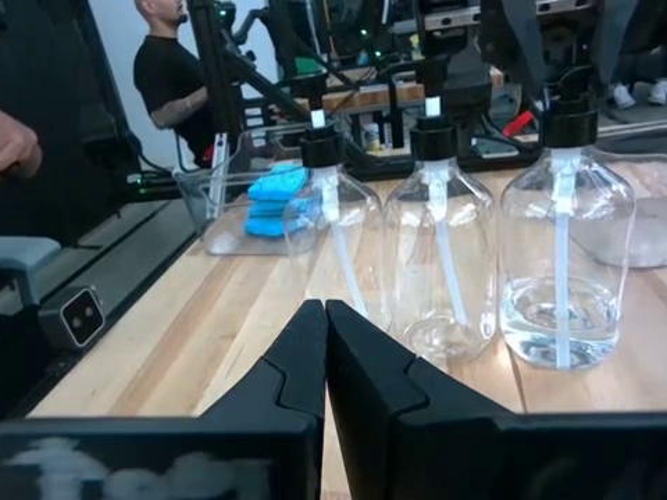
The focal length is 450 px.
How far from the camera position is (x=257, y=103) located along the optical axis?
0.74 meters

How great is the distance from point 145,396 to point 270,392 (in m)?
0.32

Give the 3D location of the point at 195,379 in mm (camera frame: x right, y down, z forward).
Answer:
(-108, 102, 344)

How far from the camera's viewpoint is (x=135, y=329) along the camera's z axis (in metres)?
0.42

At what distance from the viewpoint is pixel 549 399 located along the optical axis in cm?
29.2

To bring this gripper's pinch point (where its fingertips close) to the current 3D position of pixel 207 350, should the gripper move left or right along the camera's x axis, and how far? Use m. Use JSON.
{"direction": "left", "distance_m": 0.107}

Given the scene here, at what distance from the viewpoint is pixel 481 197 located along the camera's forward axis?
27.9 cm

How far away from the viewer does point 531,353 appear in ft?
1.05

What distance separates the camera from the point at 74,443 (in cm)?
3.1

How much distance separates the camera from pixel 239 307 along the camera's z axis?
0.43 m

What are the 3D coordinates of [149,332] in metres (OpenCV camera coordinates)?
(-0.174, 0.078, 0.411)

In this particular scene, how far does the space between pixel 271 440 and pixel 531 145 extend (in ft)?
2.47

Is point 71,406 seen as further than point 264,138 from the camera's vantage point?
No

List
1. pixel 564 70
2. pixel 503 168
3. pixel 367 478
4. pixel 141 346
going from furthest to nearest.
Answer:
pixel 503 168 > pixel 141 346 > pixel 564 70 > pixel 367 478

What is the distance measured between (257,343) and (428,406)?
1.076 ft

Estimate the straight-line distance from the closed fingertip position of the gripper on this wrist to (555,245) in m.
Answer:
0.22

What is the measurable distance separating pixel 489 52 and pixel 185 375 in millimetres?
317

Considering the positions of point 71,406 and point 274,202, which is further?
point 274,202

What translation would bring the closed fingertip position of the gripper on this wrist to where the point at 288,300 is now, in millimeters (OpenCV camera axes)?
(-44, 30, 322)

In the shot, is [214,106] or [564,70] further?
[214,106]

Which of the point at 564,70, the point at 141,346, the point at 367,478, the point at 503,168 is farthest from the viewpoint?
the point at 503,168

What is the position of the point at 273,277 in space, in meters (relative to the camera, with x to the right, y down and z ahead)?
(-0.065, 0.029, 0.479)

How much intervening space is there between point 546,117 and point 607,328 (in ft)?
0.47

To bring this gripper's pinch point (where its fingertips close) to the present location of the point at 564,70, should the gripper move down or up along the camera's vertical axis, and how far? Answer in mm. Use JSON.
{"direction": "up", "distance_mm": 119}

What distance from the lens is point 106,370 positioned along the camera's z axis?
369 mm

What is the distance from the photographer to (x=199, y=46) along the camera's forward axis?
2.215ft
